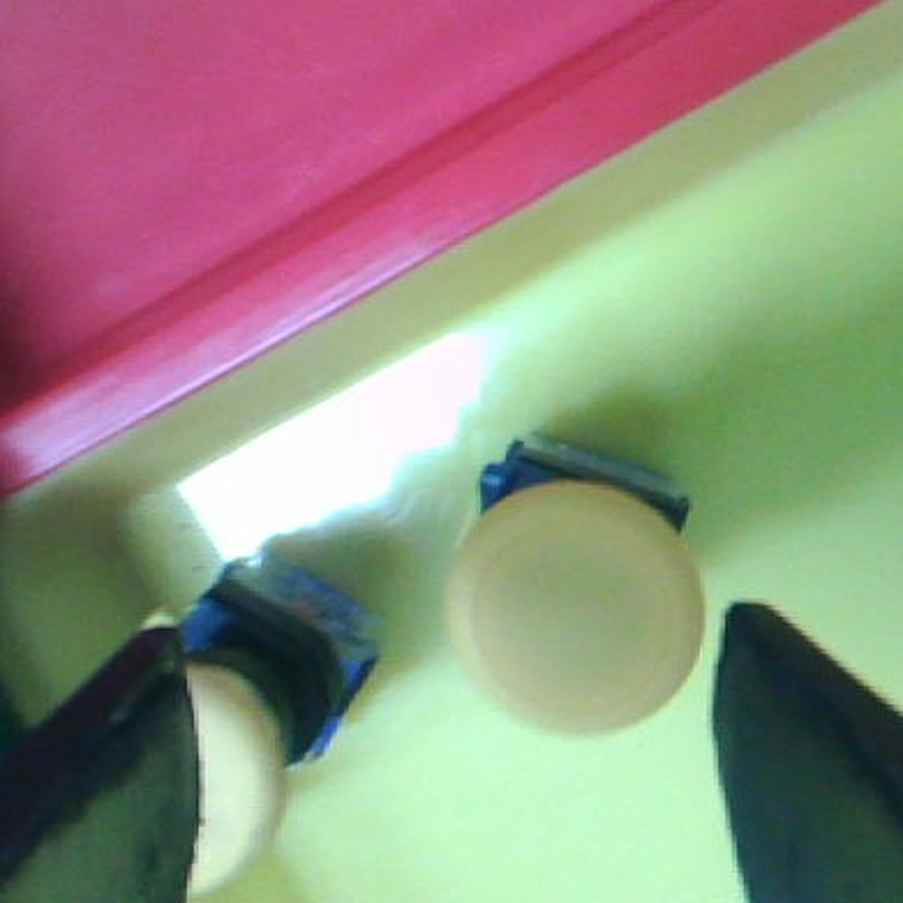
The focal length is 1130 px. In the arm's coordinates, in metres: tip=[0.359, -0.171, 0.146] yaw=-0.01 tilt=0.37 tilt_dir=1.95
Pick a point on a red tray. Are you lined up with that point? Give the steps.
Red tray: pixel (68, 132)
Where the gripper would land: (520, 604)
Error right in the picture ~ -0.103 m
Error up in the picture ~ 0.089 m
Picture right, in the arm's axes = (cos(yaw), sin(yaw)) = (cos(-0.01), sin(-0.01)) = (1.000, -0.010)
Picture up, in the arm's axes = (-sin(yaw), cos(yaw)) = (0.010, 1.000)
Move = error right * picture right + error up * picture up = -0.103 * (1.000, -0.010) + 0.089 * (0.010, 1.000) = (-0.102, 0.090) m
Goal = tip + move = (0.359, -0.171) + (-0.102, 0.090) = (0.257, -0.081) m
Distance to move = sqrt((-0.102)**2 + 0.090**2) = 0.136 m
Lined up (within 0.02 m)? 0.136 >= 0.02, so no
